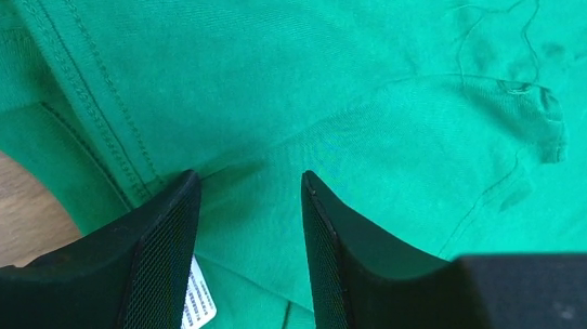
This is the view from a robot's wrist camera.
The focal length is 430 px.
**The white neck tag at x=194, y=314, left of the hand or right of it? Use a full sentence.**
From the hand's current position, the white neck tag at x=194, y=314 is to the left.

